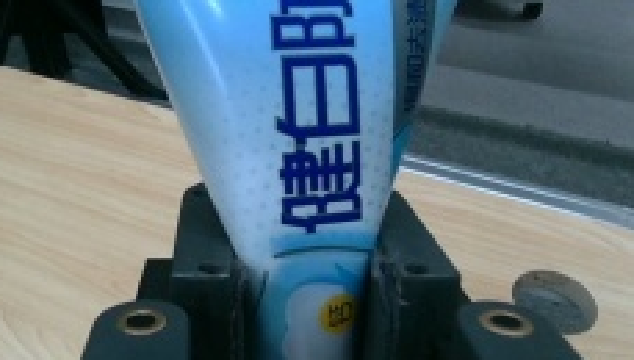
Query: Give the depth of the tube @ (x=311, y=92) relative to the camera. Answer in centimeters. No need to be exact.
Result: 7 centimeters
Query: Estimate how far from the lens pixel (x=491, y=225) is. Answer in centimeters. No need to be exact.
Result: 45 centimeters
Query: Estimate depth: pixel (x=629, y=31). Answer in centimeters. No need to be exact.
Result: 190 centimeters
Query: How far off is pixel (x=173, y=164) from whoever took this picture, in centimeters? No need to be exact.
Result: 48 centimeters
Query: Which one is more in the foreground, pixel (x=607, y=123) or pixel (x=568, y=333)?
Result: pixel (x=568, y=333)
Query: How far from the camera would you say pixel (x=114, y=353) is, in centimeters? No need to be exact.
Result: 6 centimeters
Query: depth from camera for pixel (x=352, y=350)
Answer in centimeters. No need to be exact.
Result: 9 centimeters
